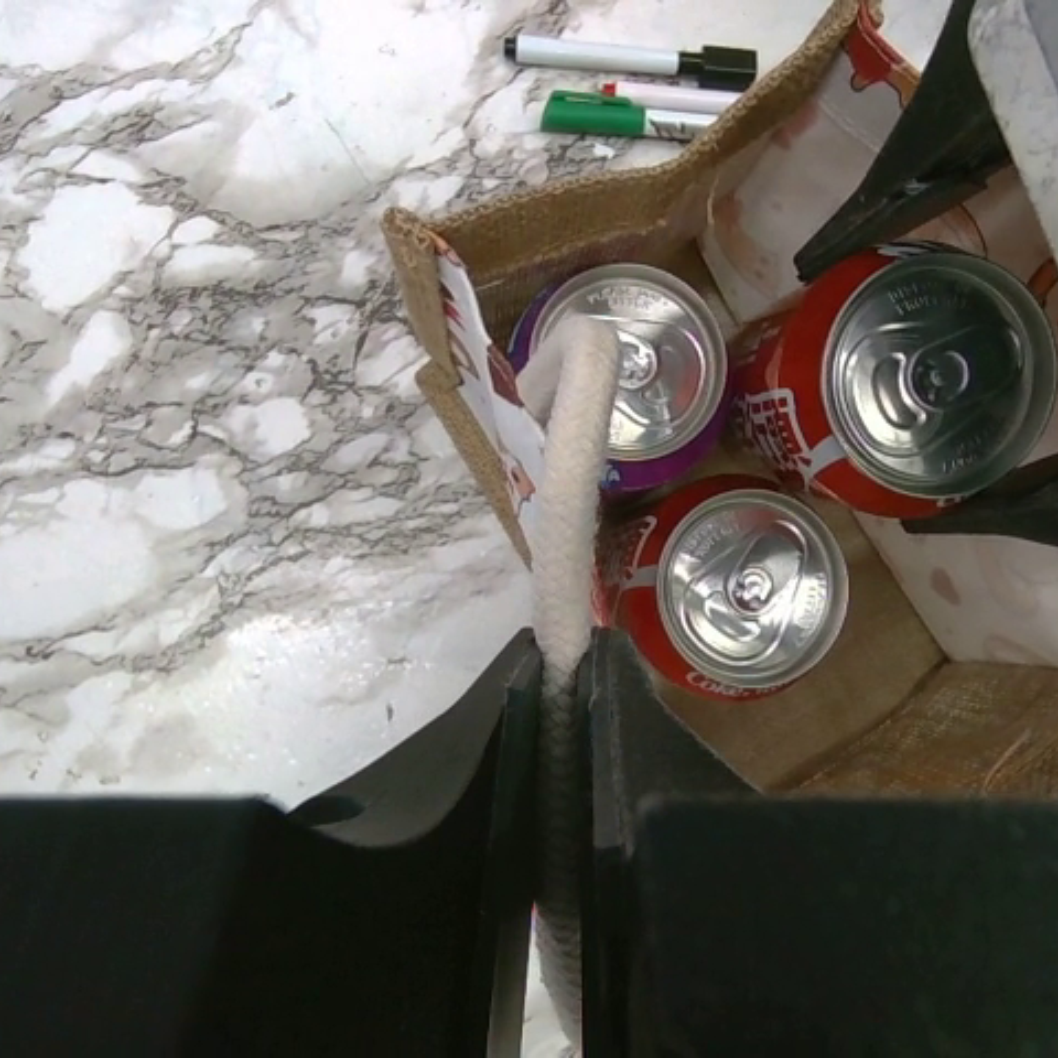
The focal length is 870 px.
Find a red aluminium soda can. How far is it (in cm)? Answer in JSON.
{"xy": [902, 386], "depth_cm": 19.8}
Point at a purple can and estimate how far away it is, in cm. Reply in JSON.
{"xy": [673, 391], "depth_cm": 23.5}
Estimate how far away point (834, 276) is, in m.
0.203
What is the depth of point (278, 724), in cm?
32.3
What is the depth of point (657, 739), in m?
0.094
